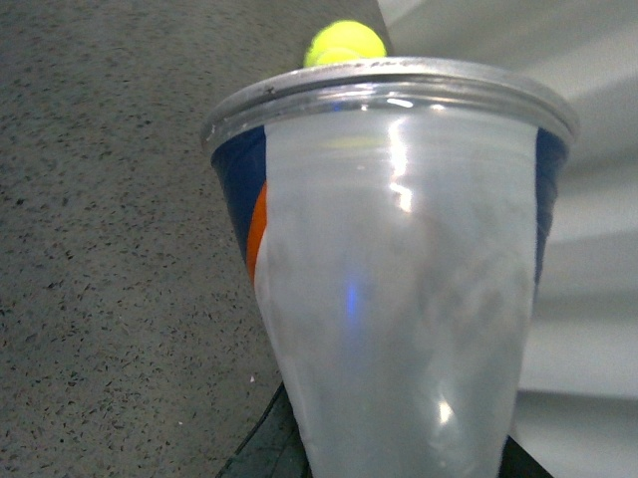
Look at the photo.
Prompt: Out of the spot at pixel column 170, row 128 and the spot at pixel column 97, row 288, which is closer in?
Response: That's the spot at pixel column 97, row 288.

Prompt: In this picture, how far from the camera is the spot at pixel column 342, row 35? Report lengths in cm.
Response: Maybe 30.0cm.

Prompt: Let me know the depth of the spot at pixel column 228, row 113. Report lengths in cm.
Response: Roughly 7.2cm.

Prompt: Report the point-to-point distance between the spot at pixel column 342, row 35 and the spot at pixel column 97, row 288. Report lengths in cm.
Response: roughly 24.5cm

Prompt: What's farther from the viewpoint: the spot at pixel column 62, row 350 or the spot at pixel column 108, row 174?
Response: That's the spot at pixel column 108, row 174.

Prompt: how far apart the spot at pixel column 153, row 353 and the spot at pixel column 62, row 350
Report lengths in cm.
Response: I get 4.1cm.

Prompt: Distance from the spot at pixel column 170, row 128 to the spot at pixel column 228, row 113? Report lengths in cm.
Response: Around 18.7cm, point to point.

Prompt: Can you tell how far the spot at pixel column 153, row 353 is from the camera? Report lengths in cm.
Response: 20.4cm.

